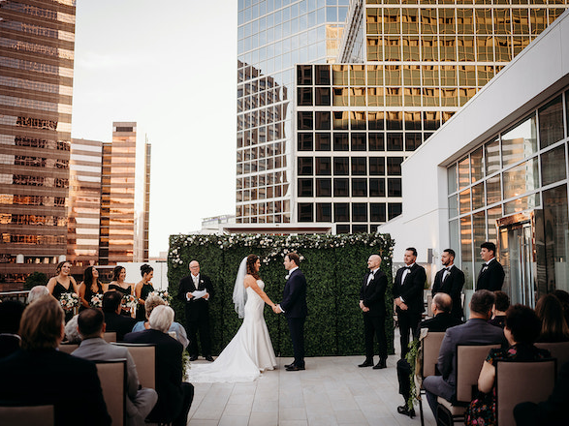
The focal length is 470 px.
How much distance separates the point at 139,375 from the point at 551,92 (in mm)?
7336

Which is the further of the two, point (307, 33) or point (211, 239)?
point (307, 33)

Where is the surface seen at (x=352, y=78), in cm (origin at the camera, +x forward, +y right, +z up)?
(3620, 524, 1038)

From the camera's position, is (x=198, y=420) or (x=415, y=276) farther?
(x=415, y=276)

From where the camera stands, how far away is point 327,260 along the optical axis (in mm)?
8691

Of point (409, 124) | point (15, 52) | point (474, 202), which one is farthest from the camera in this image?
point (15, 52)

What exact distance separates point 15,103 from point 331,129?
64480 millimetres

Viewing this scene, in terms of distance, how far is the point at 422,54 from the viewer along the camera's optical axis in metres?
33.9

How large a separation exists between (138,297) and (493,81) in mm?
7947

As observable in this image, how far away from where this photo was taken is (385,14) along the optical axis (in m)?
32.2

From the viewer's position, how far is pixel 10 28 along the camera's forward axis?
78.7m

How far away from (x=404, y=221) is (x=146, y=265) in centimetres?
1207

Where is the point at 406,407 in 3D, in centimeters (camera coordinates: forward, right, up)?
(501, 130, -208)

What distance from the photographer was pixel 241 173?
51815mm

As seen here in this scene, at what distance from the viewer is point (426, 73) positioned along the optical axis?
34.6m

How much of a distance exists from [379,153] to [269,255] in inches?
1199

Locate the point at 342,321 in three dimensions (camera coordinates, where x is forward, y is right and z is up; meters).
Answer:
(8.62, 1.07, -2.01)

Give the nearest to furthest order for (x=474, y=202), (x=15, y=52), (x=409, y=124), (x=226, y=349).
(x=226, y=349) → (x=474, y=202) → (x=409, y=124) → (x=15, y=52)

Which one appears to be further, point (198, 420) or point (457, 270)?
point (457, 270)

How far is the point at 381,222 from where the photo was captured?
38299mm

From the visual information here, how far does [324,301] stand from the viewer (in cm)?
860

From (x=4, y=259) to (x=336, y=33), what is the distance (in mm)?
63765

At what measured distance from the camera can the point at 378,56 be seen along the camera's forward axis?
34315mm
